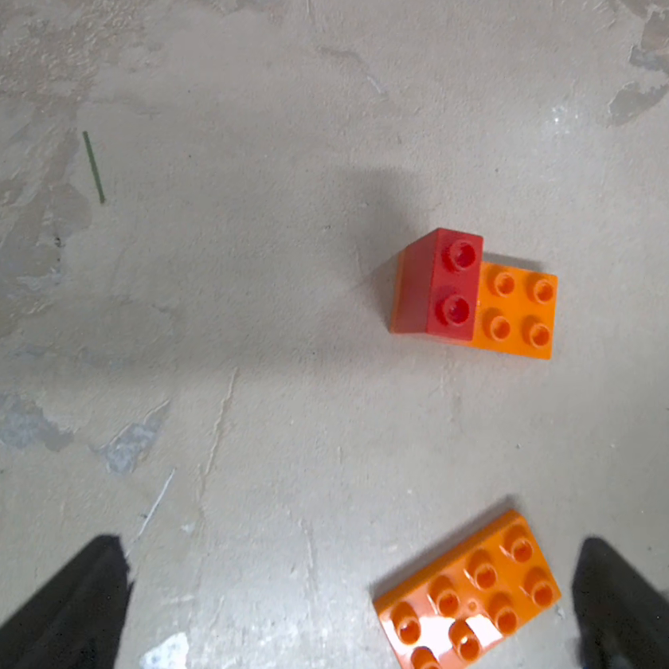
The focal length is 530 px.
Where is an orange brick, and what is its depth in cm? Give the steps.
Position in the image: (487, 585)
Edges: (395, 652), (541, 553)
Size in pixels = √((541 − 395)² + (652 − 553)²) = 176 px
True size ≈ 6.2 cm
Depth = focal length × true size ÷ size in pixels = 530 × 6.2 ÷ 176 = 18.7 cm
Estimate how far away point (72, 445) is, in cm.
18.7
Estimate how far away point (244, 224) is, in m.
0.206
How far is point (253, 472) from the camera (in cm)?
19.5
